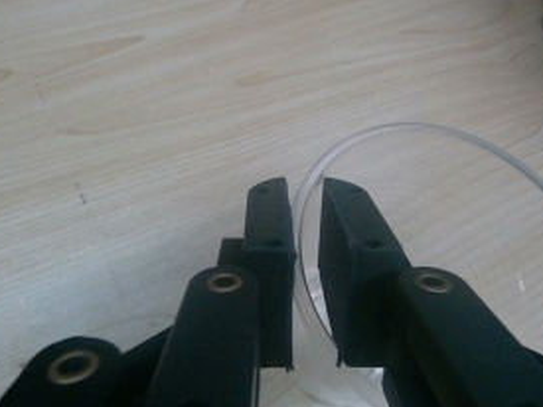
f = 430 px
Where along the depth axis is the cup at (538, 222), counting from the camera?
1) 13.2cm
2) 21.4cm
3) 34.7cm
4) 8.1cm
2)

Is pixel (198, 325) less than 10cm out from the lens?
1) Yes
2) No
1)

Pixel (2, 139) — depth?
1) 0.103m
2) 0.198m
2)

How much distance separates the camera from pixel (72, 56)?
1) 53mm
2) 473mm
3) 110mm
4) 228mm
4)

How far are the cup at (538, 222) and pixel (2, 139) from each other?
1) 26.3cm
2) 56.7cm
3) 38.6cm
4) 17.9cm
1)

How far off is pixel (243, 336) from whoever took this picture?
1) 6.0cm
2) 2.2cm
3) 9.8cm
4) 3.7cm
1)

